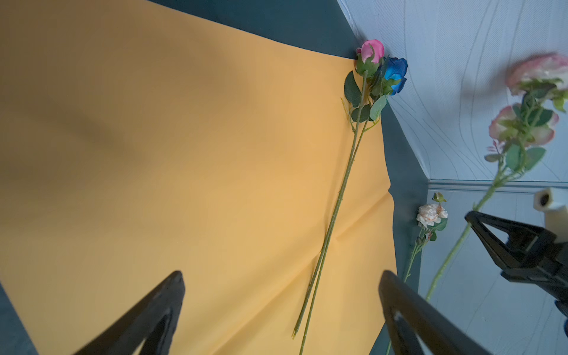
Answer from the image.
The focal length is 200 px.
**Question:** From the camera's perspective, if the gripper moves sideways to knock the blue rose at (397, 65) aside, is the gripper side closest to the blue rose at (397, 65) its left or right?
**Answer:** right

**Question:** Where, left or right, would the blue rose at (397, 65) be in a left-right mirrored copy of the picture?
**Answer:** left

